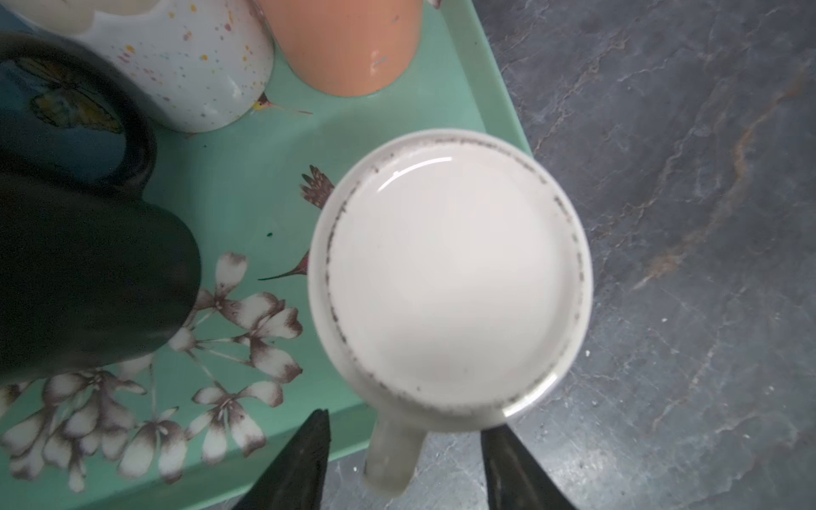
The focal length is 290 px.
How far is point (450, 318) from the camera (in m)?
0.077
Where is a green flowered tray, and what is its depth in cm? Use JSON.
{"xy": [247, 185], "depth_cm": 16.6}
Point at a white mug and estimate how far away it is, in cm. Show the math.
Location: (449, 283)
Edges: (320, 341), (589, 254)
Size in pixels = sqrt((589 - 320)^2 + (341 - 254)^2) = 283 px
True size: about 7.4 cm
Distance from the camera = focal length * true size / size in pixels = 290 * 7.4 / 283 = 7.6 cm
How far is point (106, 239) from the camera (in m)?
0.114
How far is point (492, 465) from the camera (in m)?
0.080
